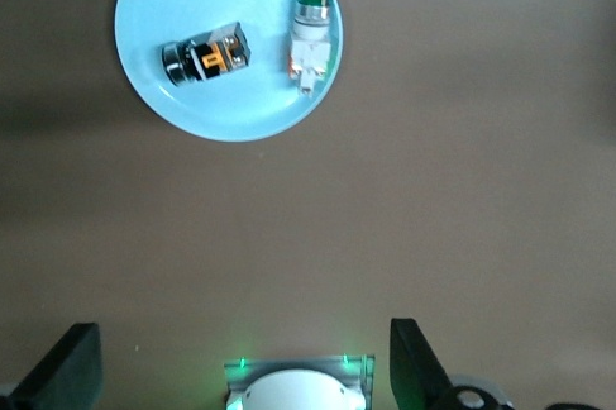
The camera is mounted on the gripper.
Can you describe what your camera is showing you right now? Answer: I'm looking at a plain brownish surface with a light blue round plate near the top, partly cut off by the edge of the view. On the plate are two small parts that look like electrical components, one mostly black and grey with an orange piece, the other white with a green end. Along the bottom I can see dark gripper fingers on either side and a rounded white object with green light around it in the middle.
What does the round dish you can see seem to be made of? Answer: Plastic, by the look of it
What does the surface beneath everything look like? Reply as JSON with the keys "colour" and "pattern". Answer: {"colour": "greyish brown", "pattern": "plain"}
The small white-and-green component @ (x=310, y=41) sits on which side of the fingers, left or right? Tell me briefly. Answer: For the small white-and-green component @ (x=310, y=41), it's right.
